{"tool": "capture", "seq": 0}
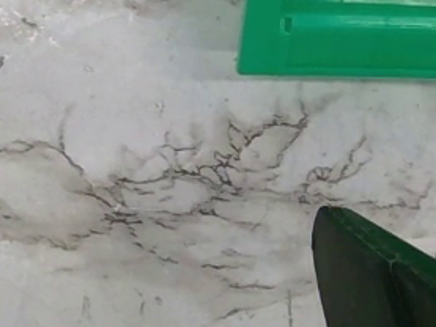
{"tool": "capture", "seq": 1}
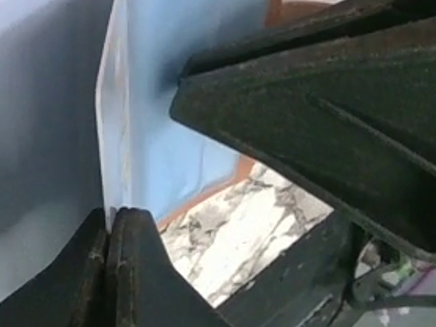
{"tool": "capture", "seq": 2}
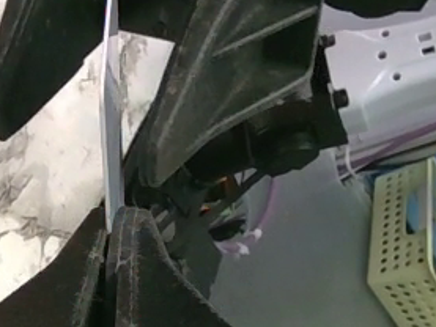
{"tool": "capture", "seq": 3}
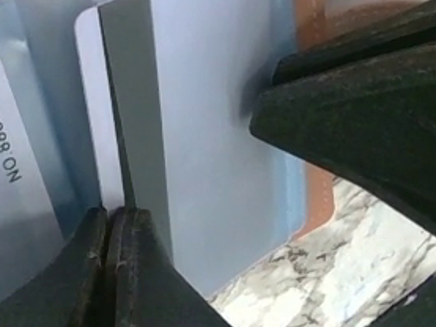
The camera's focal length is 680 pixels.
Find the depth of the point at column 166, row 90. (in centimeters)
around 15.2 centimeters
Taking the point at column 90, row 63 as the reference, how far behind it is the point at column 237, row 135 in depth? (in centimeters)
around 3.9 centimeters
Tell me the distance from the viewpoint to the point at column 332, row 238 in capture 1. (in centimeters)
around 37.4 centimeters
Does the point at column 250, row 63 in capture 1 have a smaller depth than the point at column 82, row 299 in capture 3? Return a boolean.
false
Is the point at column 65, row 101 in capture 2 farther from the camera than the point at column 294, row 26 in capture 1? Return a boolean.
true
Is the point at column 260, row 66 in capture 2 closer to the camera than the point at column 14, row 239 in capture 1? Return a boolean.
false
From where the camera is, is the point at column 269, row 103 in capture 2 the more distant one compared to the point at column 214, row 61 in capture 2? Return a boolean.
true
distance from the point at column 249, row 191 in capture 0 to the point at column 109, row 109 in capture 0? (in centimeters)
around 6.3 centimeters
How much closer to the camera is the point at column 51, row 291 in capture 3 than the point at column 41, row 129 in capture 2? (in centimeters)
35.0 centimeters
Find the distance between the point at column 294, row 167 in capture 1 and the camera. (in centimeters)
around 18.4 centimeters
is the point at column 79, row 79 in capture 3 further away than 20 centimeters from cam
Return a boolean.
false
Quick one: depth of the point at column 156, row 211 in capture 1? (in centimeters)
around 21.2 centimeters
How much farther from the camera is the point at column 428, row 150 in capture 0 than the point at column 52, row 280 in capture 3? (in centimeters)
17.3 centimeters
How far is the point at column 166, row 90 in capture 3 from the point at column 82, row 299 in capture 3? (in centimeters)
around 7.0 centimeters
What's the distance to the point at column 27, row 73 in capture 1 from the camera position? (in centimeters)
around 14.0 centimeters
